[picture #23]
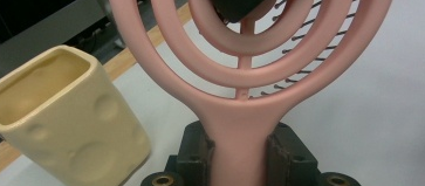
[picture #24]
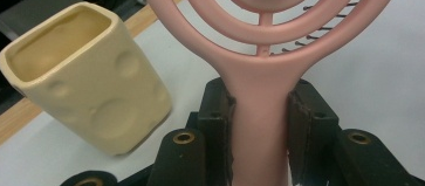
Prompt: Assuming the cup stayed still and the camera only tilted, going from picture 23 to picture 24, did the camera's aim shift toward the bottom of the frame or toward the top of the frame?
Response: toward the bottom of the frame

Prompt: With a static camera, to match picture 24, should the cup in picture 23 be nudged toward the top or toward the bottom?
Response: toward the top

